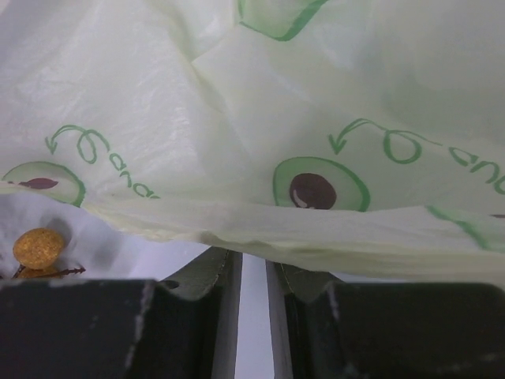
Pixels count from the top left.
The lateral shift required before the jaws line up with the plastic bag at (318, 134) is 27 mm to the right.
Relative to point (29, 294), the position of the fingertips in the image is higher.
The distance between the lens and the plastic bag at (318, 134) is 123 mm.
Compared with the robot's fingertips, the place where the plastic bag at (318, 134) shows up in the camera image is higher.
